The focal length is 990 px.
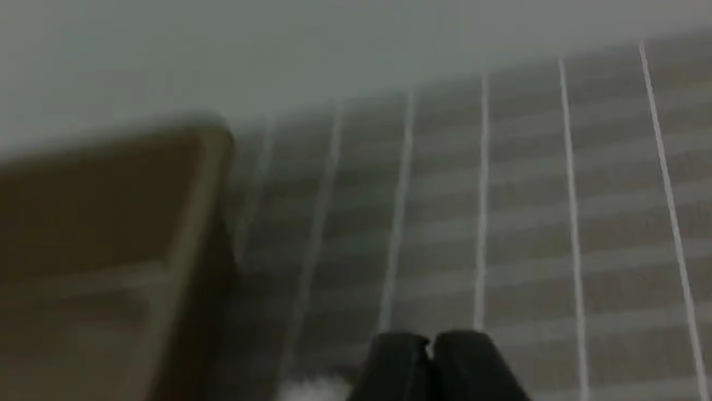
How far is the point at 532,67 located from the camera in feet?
2.12

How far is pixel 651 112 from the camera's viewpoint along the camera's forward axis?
579mm

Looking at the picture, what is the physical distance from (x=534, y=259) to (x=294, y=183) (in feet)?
0.65

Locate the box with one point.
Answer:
[191,263]

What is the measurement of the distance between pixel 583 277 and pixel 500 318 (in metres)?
0.05

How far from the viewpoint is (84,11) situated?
65.8 centimetres

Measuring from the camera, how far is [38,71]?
69.6 centimetres

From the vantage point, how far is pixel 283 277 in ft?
1.95

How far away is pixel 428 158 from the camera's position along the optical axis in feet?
2.06

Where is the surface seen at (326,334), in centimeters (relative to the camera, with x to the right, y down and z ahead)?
(-1.5, 7.2, 54.2)

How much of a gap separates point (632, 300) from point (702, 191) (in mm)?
81

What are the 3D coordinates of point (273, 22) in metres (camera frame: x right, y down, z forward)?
(-0.054, -0.116, 0.645)

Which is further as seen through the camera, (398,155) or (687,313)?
(398,155)

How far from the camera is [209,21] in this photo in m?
0.65

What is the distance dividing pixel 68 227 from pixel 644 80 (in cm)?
35.7

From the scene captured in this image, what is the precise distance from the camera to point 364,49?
651mm
